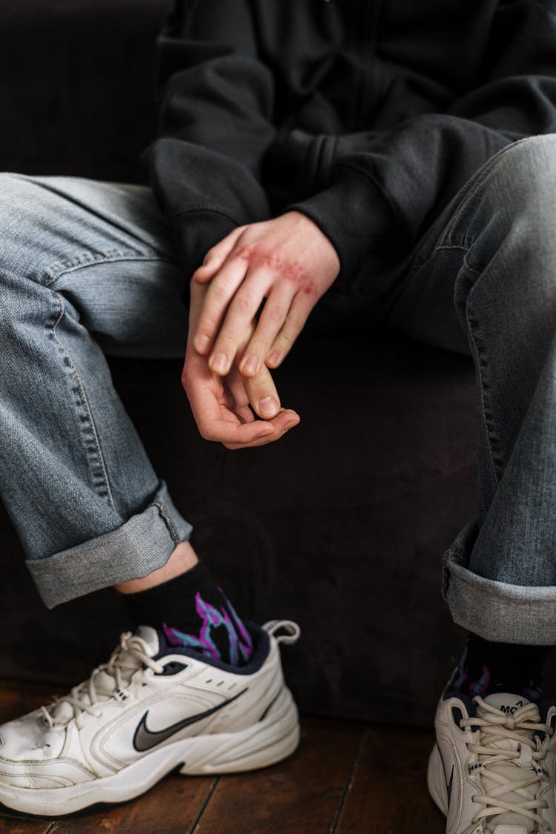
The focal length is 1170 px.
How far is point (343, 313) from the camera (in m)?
1.212
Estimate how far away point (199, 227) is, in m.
1.136
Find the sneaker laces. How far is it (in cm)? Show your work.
Location: (101, 683)
Endpoints: (45, 726), (147, 646)
Apparent size = sqrt((147 - 45)**2 + (726 - 646)**2) = 130 px
Physical size ~ 12.5 cm
Distance = focal length * physical size / apparent size = 1170 * 12.5 / 130 = 112.5 cm
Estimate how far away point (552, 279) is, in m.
0.918
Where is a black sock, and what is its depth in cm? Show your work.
Location: (193, 615)
Endpoints: (123, 594), (252, 649)
Apparent size = sqrt((252 - 123)**2 + (649 - 594)**2) = 140 px
Physical size ~ 13.7 cm
Distance = focal length * physical size / apparent size = 1170 * 13.7 / 140 = 114.5 cm
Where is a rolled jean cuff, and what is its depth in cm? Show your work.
Location: (113, 553)
Endpoints: (38, 589), (184, 520)
Apparent size = sqrt((184 - 38)**2 + (589 - 520)**2) = 161 px
Physical size ~ 15.1 cm
Distance = focal length * physical size / apparent size = 1170 * 15.1 / 161 = 109.7 cm
